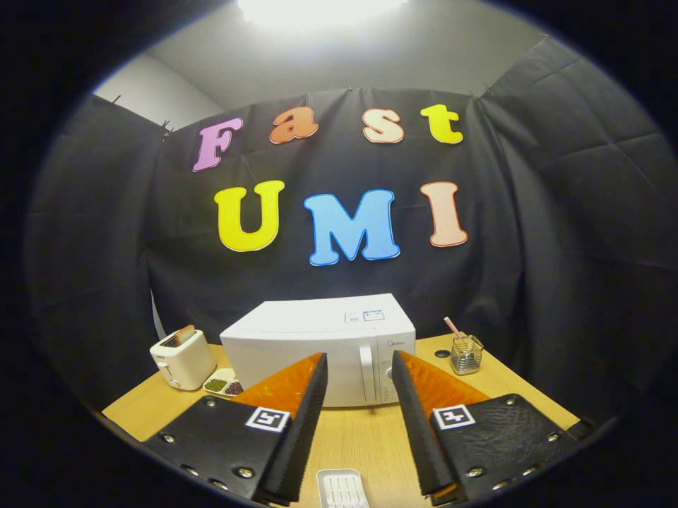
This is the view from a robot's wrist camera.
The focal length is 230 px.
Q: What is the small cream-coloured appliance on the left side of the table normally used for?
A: It is normally used for toasting slices of bread.
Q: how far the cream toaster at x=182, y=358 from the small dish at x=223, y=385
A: About 15.0cm.
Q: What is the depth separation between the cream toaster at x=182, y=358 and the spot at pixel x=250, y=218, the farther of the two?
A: Around 44.1cm deeper.
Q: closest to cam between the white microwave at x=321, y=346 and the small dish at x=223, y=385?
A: the white microwave
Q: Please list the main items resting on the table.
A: Microwave, toaster, divided dish, wire basket, white tray
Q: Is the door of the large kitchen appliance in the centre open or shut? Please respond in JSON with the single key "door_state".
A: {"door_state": "shut"}
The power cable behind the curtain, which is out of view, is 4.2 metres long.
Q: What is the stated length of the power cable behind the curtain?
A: 4.2 metres
